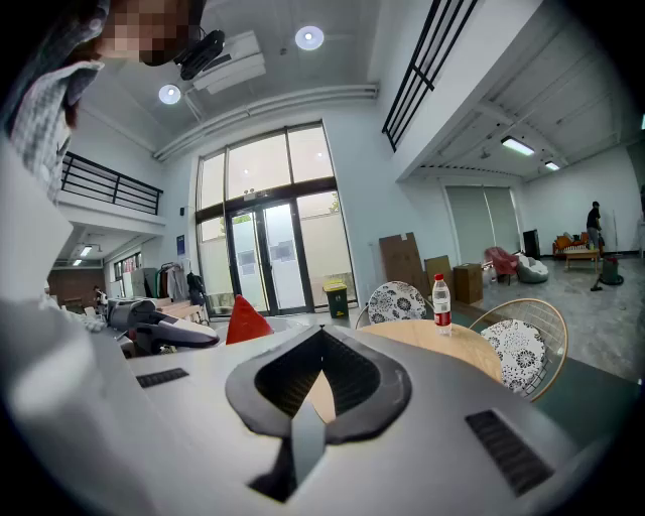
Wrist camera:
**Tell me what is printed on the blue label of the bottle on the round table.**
The bottle's label is red and white, not blue.

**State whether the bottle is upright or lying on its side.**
Upright.

**Camera-wise, the surface at (259, 225) or the surface at (366, 287), which is closer?**
the surface at (366, 287)

**Any idea how far the point at pixel (247, 321) is from the surface at (450, 154) in metres?**
3.36 m

**From the surface at (346, 302), how far is the surface at (244, 218) in metres?**
2.65 m

**Which one is deeper in the image, the table at pixel (433, 338) or the point at pixel (247, 321)?**
the table

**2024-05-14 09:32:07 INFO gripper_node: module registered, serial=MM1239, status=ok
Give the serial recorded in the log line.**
MM1239

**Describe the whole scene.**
A wide fisheye view shows a bright, high-ceilinged room with white walls, tall glass doors and black-railed upper levels. Near the gripper is a round wooden table with a bottle on it and patterned chairs beside it, with cardboard boxes and a clothes rack further back. A person in dark clothes stands at the far right, and another person is partly visible at the upper left.

